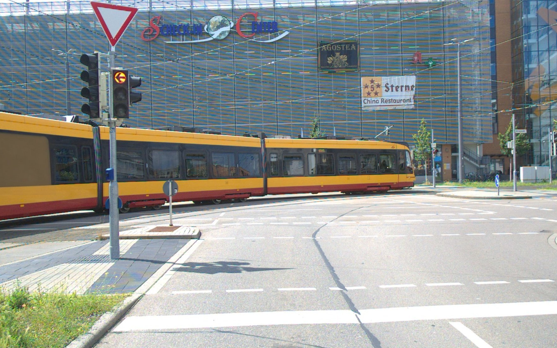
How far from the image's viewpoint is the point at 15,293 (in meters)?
6.39

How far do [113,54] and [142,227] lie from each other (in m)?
5.93

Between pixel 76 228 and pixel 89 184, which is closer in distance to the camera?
pixel 76 228

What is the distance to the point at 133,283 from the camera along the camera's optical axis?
6970mm

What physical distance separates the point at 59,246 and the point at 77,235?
85.7 inches

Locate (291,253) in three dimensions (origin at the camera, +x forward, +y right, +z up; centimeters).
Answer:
(959, 25, -143)

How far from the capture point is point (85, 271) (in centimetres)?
780

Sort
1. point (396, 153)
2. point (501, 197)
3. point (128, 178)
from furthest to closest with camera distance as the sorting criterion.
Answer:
point (396, 153)
point (501, 197)
point (128, 178)

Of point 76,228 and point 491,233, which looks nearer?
point 491,233

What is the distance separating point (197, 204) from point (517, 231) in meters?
16.0

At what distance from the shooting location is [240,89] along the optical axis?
6485 cm

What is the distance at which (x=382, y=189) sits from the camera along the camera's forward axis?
33.0 m

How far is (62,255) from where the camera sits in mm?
9410

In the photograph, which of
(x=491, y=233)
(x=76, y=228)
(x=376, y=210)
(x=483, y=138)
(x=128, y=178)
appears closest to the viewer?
(x=491, y=233)

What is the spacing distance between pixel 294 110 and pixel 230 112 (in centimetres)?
813

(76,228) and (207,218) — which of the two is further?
(207,218)

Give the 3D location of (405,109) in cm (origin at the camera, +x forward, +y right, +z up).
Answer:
(6454, 1616, 779)

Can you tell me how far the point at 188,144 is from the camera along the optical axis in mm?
23298

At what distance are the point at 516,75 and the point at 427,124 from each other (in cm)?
1664

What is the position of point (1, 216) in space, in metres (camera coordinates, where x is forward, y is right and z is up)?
(14.52, -7.95, -1.17)

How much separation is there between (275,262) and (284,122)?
186 feet

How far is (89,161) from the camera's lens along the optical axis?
743 inches

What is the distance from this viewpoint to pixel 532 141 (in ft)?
220
